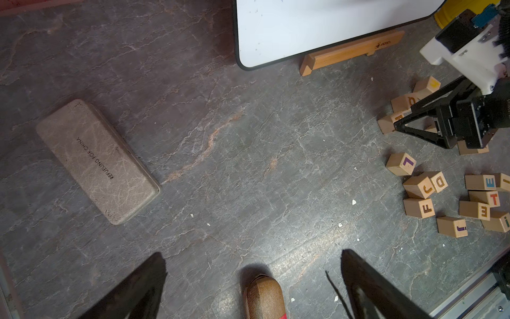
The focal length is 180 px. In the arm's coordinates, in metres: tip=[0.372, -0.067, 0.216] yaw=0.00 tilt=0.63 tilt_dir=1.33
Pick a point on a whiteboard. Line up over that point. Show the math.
Whiteboard: at (280, 28)
Spot straight below the gripper: (232, 209)
Gap right in the picture ~ 0.056 m
Gap up in the picture ~ 0.231 m
Picture right, in the arm's axes = (cos(yaw), sin(yaw)) = (cos(0.00), sin(0.00)) = (1.000, 0.000)
Picture up, in the arm's axes = (-sin(yaw), cos(yaw)) = (0.000, 1.000)
Move = gap right * picture right + gap up * picture up = 0.056 * (1.000, 0.000) + 0.231 * (0.000, 1.000) = (0.056, 0.231) m
Goal = tip + move = (0.372, -0.067) + (0.056, 0.231) = (0.428, 0.164) m
Length of the move = sqrt(0.056**2 + 0.231**2) = 0.238 m
Lined up to begin with (within 0.02 m)? 0.238 >= 0.02, so no
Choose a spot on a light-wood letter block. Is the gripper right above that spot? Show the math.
Light-wood letter block: at (401, 164)
Spot straight below the gripper: (232, 209)
Gap right in the picture ~ 0.305 m
Gap up in the picture ~ 0.070 m
Picture right, in the arm's axes = (cos(yaw), sin(yaw)) = (cos(0.00), sin(0.00)) = (1.000, 0.000)
Picture up, in the arm's axes = (-sin(yaw), cos(yaw)) = (0.000, 1.000)
Move = gap right * picture right + gap up * picture up = 0.305 * (1.000, 0.000) + 0.070 * (0.000, 1.000) = (0.305, 0.070) m
Goal = tip + move = (0.372, -0.067) + (0.305, 0.070) = (0.677, 0.003) m
Length of the move = sqrt(0.305**2 + 0.070**2) = 0.313 m
Lined up (within 0.02 m)? 0.313 >= 0.02, so no
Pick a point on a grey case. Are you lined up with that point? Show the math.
Grey case: at (87, 145)
Spot straight below the gripper: (232, 209)
Gap right in the picture ~ -0.193 m
Gap up in the picture ~ 0.087 m
Picture right, in the arm's axes = (cos(yaw), sin(yaw)) = (cos(0.00), sin(0.00)) = (1.000, 0.000)
Picture up, in the arm's axes = (-sin(yaw), cos(yaw)) = (0.000, 1.000)
Move = gap right * picture right + gap up * picture up = -0.193 * (1.000, 0.000) + 0.087 * (0.000, 1.000) = (-0.193, 0.087) m
Goal = tip + move = (0.372, -0.067) + (-0.193, 0.087) = (0.179, 0.020) m
Length of the move = sqrt((-0.193)**2 + 0.087**2) = 0.212 m
Lined up (within 0.02 m)? 0.212 >= 0.02, so no
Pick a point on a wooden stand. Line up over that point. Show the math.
Wooden stand: at (365, 45)
Spot straight below the gripper: (232, 209)
Gap right in the picture ~ 0.220 m
Gap up in the picture ~ 0.256 m
Picture right, in the arm's axes = (cos(yaw), sin(yaw)) = (cos(0.00), sin(0.00)) = (1.000, 0.000)
Picture up, in the arm's axes = (-sin(yaw), cos(yaw)) = (0.000, 1.000)
Move = gap right * picture right + gap up * picture up = 0.220 * (1.000, 0.000) + 0.256 * (0.000, 1.000) = (0.220, 0.256) m
Goal = tip + move = (0.372, -0.067) + (0.220, 0.256) = (0.592, 0.189) m
Length of the move = sqrt(0.220**2 + 0.256**2) = 0.338 m
Lined up to begin with (within 0.02 m)? 0.338 >= 0.02, so no
